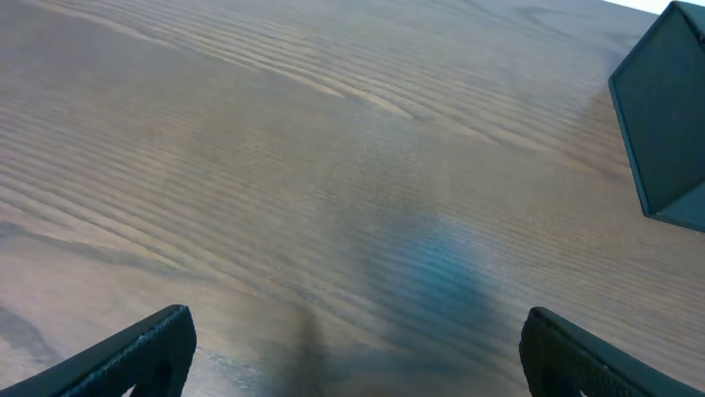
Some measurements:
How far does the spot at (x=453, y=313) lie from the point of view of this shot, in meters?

0.207m

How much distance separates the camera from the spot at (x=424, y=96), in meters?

0.317m

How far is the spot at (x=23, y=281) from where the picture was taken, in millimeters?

189mm

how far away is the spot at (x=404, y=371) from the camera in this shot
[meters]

0.186m

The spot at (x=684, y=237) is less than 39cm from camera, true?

yes

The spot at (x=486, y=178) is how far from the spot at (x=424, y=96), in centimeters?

9.6cm

